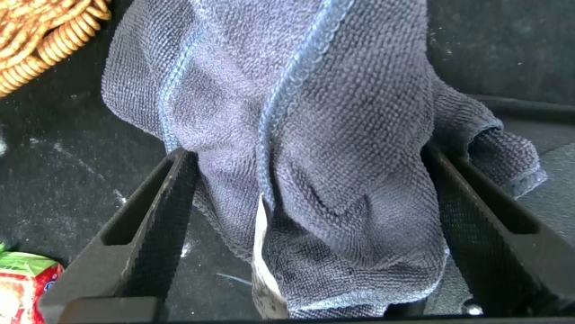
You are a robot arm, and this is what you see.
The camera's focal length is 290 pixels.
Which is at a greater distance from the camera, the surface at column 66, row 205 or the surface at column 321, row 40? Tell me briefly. The surface at column 66, row 205 lies farther out.
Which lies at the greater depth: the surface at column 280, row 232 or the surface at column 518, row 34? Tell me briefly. I think the surface at column 518, row 34.
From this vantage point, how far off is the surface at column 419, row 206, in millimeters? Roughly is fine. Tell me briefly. 88 millimeters, roughly.
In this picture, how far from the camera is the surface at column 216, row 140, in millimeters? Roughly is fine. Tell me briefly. Its depth is about 98 millimeters.
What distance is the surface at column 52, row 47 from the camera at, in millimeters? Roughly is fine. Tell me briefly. The surface at column 52, row 47 sits about 111 millimeters away.
